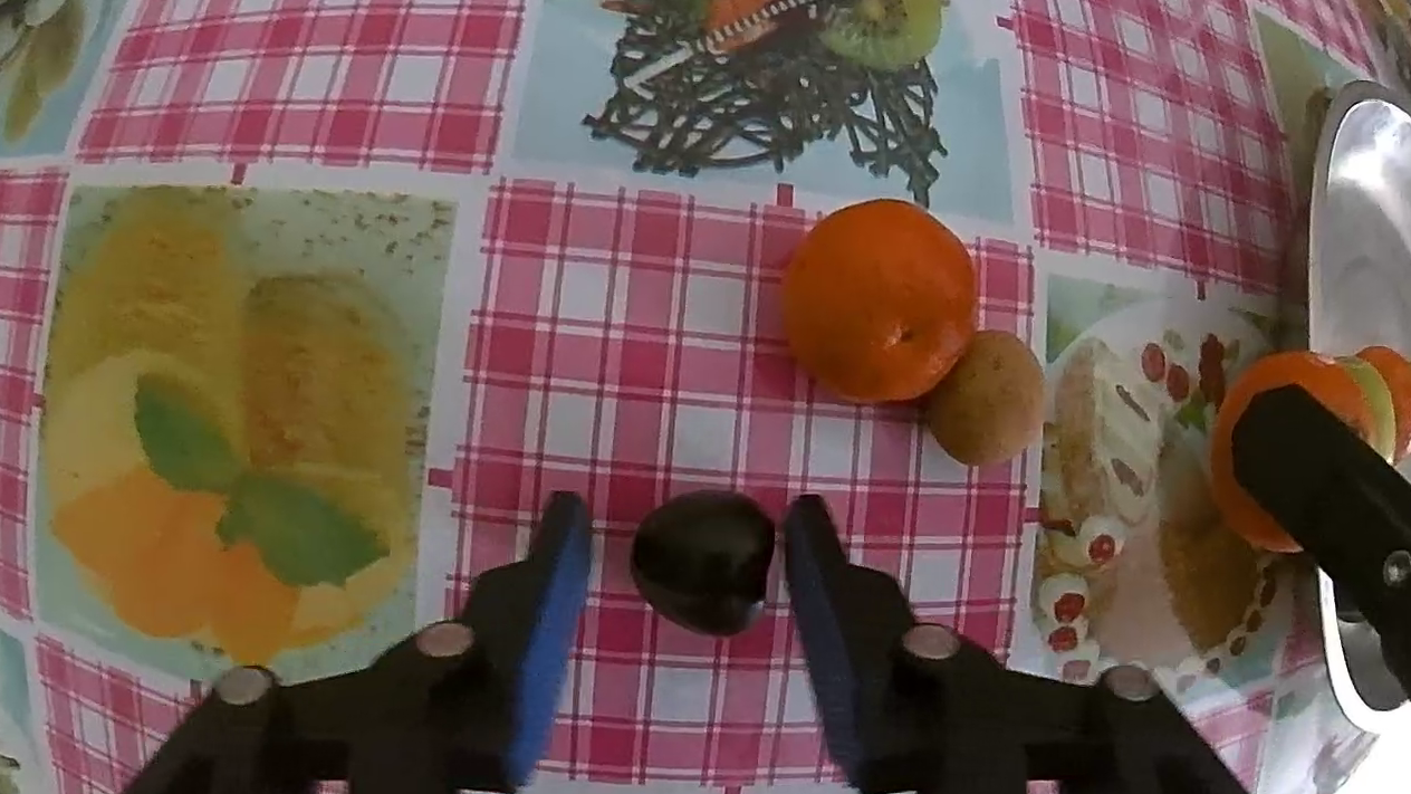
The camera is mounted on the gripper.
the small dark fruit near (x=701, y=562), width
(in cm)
2.5 centimetres
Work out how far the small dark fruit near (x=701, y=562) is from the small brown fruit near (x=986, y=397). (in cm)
6.0 centimetres
